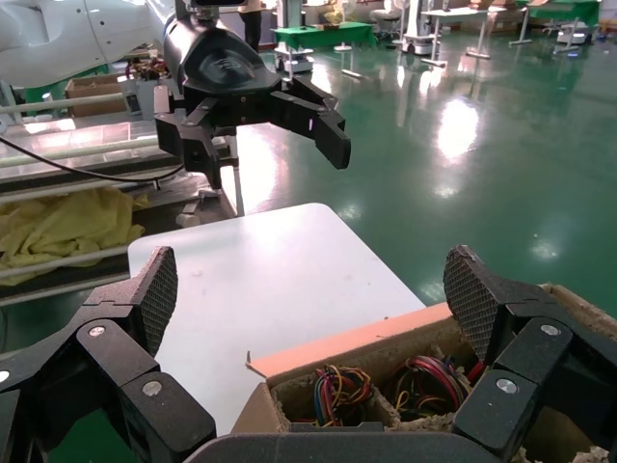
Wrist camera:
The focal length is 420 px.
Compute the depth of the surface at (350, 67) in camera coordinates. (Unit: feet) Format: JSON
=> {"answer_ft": 19.2}
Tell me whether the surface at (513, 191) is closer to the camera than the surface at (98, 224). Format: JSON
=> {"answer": false}
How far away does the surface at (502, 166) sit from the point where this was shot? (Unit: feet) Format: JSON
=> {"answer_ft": 10.3}
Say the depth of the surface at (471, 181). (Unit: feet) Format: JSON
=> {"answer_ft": 9.6}
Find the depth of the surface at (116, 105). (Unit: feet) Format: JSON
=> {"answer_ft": 5.8}
